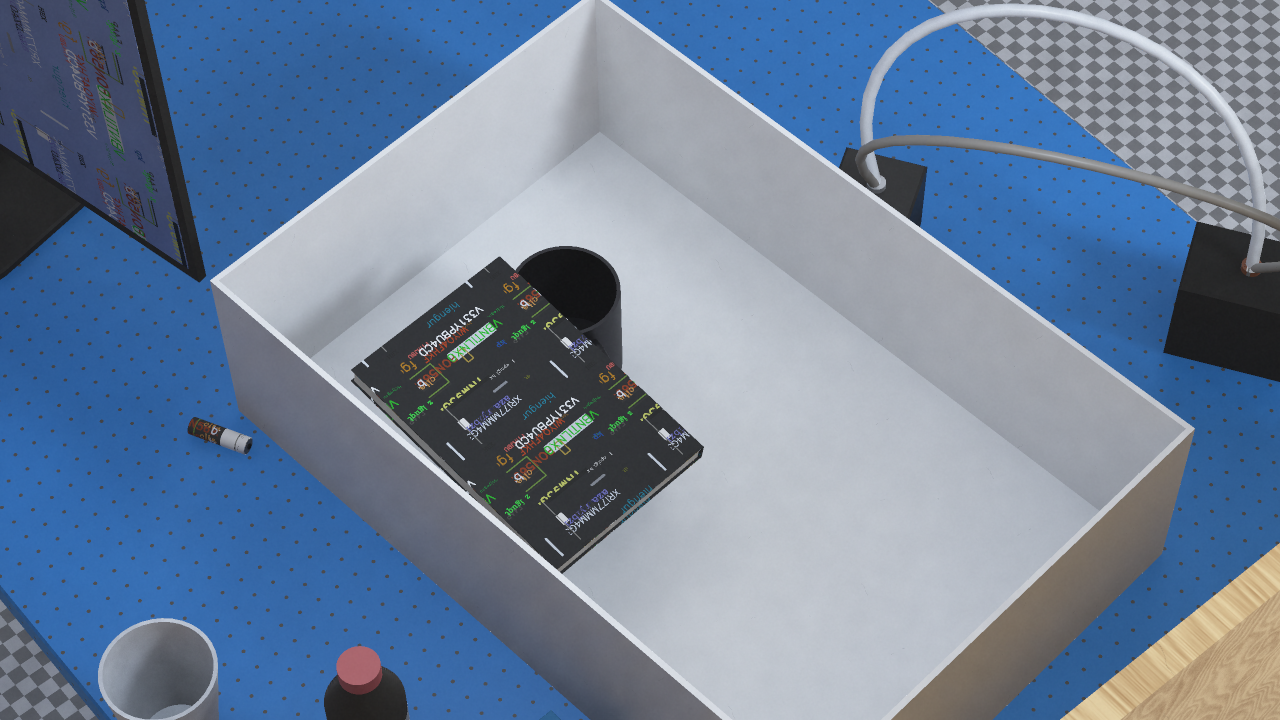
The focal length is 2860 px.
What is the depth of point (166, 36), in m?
2.470
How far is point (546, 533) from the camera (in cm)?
205.4
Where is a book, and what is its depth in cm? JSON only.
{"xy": [527, 414], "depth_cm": 210.1}
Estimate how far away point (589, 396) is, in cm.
211.4
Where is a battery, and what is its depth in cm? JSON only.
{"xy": [220, 435], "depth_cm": 221.4}
